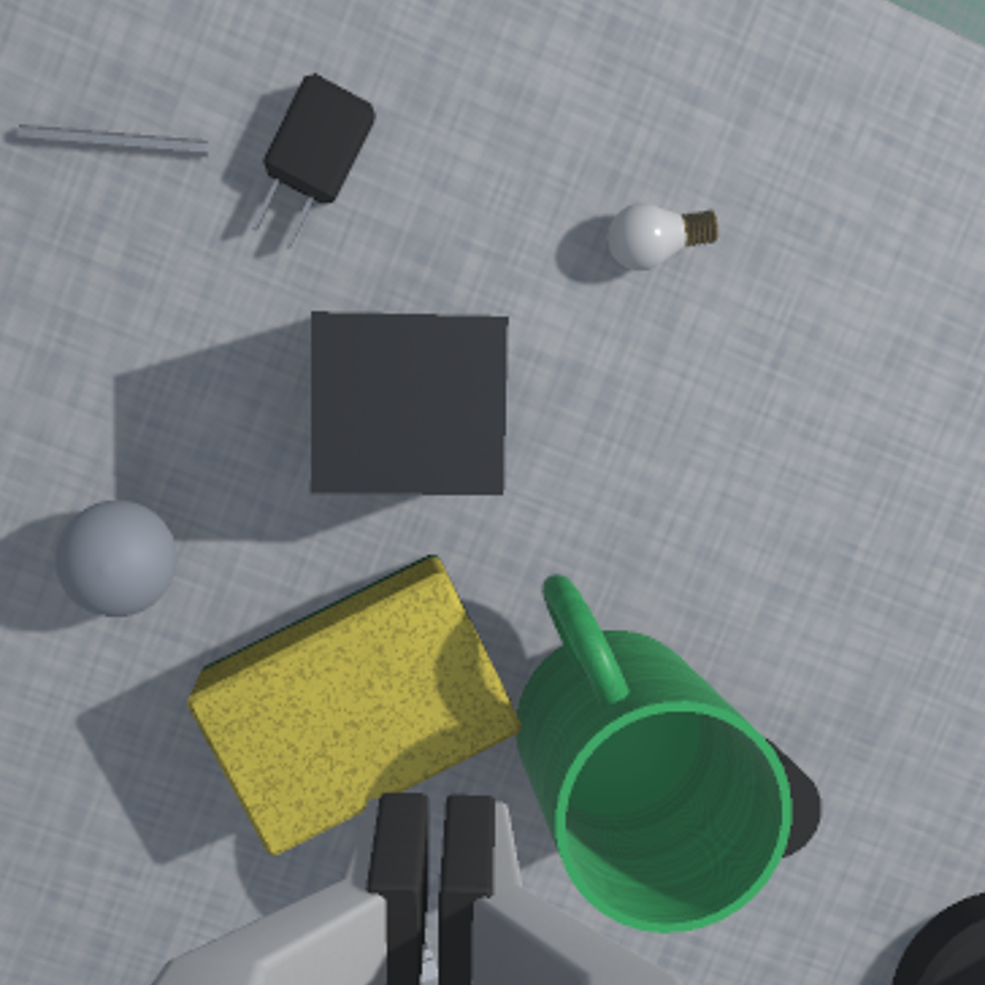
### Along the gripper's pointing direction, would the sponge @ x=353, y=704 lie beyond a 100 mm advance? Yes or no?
yes

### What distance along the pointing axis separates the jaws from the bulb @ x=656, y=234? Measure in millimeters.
289

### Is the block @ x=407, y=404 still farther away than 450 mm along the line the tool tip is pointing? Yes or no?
no

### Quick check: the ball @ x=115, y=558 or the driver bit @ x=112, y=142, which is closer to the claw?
ball

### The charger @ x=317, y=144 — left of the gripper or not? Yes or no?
yes

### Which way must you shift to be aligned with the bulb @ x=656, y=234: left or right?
right

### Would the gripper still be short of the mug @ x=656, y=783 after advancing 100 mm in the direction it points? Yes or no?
yes

